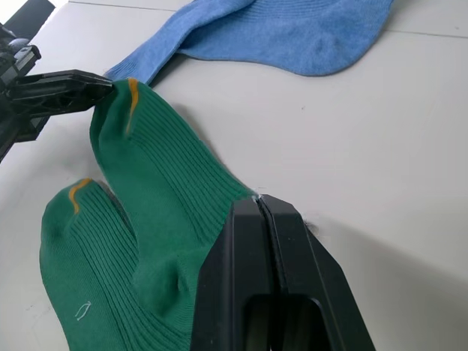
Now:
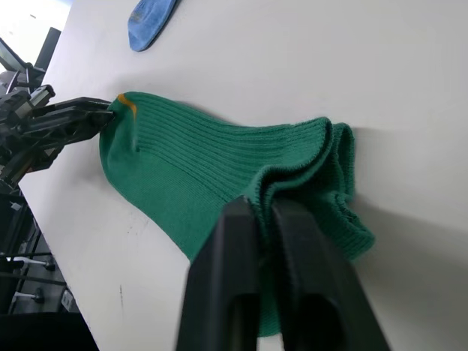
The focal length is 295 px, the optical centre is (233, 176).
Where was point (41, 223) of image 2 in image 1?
out of view
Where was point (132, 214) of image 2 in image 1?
[42, 283]
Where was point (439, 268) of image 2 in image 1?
out of view
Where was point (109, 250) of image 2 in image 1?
[5, 311]
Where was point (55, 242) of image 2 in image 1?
out of view
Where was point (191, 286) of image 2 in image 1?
on the gripper
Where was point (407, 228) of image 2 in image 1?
out of view
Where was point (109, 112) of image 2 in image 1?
moved
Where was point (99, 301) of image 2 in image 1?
out of view
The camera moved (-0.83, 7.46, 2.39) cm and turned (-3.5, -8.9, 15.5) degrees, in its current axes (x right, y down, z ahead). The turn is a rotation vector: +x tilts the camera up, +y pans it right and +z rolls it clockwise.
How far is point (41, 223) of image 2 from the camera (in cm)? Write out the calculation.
Match in image 1: out of view, so can't triangulate
Depth by eye ≈ 38.2 cm
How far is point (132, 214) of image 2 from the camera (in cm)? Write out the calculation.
Match in image 1: (42, 283)
Lens distortion: small
Without the rotation = (42, 283) rotated by (3.5, 8.9, -15.5) degrees = (133, 293)
Disparity in y = 293 − 214 = 79 px
Pixels from centre = 293 − 176 = 117 px
Depth = (focal length × move down − pixels from centre × move ahead) / disparity = (295 × 7.46 − 117 × 2.39) / 79 = (2200.7 − 279.63) / 79 = 1921.07 / 79 = 24.3 cm
